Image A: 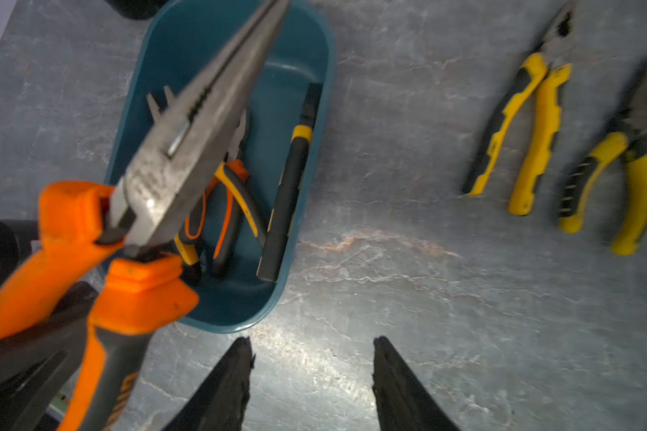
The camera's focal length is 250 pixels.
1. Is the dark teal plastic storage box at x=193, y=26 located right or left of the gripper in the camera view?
left
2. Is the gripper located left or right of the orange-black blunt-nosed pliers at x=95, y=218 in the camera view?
right
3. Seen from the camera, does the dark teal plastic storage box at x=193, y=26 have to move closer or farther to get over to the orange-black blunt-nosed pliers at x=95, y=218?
closer
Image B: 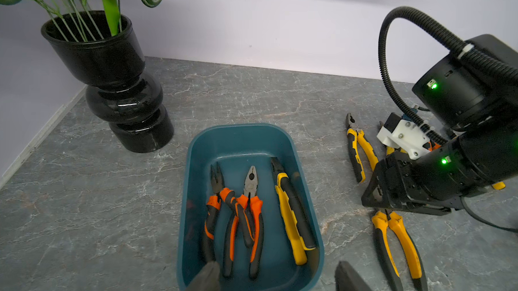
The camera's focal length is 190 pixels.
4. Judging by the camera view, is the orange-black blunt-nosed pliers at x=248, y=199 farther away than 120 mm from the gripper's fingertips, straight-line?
yep
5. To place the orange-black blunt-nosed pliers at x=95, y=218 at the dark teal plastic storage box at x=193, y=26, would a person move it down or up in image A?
up
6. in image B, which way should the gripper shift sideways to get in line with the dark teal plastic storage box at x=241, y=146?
left
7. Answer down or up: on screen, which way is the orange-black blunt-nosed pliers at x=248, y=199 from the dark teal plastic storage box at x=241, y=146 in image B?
down
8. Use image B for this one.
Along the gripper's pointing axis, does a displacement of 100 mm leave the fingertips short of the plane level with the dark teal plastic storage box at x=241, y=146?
yep
